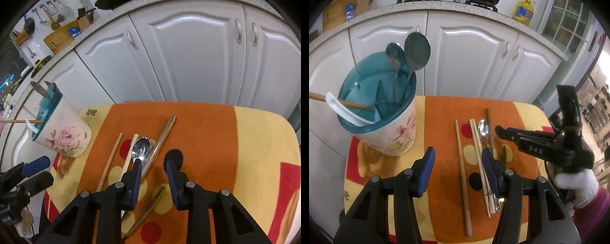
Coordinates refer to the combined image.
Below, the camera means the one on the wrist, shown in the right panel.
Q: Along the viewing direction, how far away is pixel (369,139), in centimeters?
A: 10.4
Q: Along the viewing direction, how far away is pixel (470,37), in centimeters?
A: 43.5
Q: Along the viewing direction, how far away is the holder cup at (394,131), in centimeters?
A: 11.9
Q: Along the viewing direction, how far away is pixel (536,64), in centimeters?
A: 54.5
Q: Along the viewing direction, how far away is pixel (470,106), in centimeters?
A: 28.7
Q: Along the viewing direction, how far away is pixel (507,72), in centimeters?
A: 61.6
